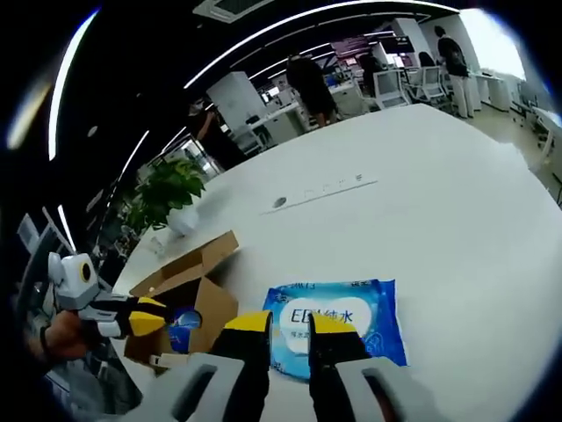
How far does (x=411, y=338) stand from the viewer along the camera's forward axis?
14.7cm

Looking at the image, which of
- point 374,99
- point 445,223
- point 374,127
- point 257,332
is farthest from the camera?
point 374,99

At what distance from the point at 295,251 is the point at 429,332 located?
0.26 m

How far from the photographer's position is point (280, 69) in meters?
4.52

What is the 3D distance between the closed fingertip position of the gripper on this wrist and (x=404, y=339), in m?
0.14

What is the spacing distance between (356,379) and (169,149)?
6.54 m

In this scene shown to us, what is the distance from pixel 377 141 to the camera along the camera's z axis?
0.49 metres

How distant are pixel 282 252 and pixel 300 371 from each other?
0.23 meters

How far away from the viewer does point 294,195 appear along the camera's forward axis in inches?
19.14

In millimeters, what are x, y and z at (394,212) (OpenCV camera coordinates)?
(183, -23, 287)

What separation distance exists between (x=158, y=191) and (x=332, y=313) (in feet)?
2.21

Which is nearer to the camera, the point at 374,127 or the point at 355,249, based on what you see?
the point at 355,249

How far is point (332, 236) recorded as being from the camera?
0.32 meters

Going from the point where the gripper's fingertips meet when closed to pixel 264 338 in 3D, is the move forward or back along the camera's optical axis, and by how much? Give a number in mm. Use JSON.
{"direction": "back", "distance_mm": 60}

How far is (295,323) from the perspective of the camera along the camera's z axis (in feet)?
0.66

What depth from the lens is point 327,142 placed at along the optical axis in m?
0.67

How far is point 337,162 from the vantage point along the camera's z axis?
0.51m

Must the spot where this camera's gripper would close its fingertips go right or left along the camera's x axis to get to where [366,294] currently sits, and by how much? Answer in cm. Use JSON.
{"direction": "right", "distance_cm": 7.5}

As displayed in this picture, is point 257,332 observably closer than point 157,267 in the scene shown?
Yes

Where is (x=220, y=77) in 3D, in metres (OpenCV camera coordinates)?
(-1.979, -4.260, 3.823)

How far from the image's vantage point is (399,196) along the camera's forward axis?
0.30 m

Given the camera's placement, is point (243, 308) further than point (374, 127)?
No

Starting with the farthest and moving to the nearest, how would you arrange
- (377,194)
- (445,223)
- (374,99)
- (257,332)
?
(374,99)
(377,194)
(445,223)
(257,332)

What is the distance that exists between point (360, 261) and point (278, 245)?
0.17 meters

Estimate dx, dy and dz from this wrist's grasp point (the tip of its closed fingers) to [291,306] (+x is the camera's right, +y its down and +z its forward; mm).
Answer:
(-8, 47, 93)

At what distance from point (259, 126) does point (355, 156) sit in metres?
3.07

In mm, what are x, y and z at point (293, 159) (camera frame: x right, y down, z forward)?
(17, -256, 691)
